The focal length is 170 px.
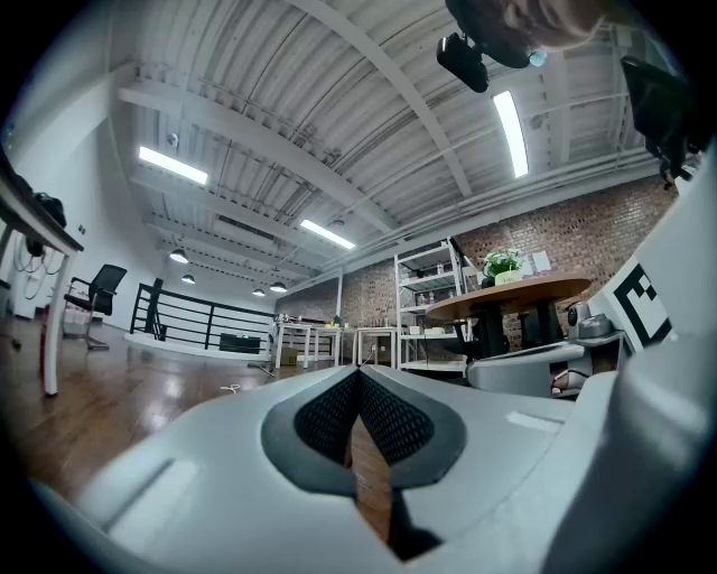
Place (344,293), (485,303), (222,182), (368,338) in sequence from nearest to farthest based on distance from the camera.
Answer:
(485,303)
(222,182)
(368,338)
(344,293)

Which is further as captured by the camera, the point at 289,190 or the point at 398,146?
the point at 289,190

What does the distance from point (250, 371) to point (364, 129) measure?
3521mm

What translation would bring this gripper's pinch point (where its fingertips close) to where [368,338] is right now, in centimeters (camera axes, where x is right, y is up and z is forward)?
(21.9, -119.5, 356.2)

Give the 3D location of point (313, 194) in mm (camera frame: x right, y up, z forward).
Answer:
(-821, 1616, 2840)

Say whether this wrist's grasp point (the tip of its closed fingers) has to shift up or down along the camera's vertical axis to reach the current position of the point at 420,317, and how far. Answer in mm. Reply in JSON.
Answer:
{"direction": "down", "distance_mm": 595}

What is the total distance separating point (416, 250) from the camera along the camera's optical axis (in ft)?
11.34

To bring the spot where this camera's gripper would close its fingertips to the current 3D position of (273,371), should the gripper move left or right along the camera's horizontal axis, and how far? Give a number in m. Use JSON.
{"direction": "left", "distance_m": 1.219}

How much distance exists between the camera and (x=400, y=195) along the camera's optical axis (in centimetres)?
281.5

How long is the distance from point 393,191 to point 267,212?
8.663 feet

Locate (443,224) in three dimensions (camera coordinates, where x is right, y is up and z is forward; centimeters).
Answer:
(170.8, 115.9, 308.3)

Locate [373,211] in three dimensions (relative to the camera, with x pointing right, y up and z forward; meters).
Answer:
(0.285, 1.292, 2.919)

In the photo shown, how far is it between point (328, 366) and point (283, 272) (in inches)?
176.93

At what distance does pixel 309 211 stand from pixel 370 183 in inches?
54.97

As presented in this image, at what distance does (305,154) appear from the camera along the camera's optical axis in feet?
6.53

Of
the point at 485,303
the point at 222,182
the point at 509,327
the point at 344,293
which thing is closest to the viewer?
the point at 485,303

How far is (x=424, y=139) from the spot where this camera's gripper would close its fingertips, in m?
2.74

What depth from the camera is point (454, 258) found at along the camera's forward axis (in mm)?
2194

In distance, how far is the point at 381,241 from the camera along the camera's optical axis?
12.171ft

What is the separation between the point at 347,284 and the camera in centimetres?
467.3

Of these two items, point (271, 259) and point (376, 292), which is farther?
point (271, 259)

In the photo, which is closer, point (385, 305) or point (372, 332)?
point (372, 332)

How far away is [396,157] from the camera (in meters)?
2.11

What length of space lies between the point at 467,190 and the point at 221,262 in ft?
24.55

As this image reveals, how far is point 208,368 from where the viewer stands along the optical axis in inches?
62.09

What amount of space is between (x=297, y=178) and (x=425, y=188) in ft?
7.18

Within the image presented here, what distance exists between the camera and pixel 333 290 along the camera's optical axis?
5.07 metres
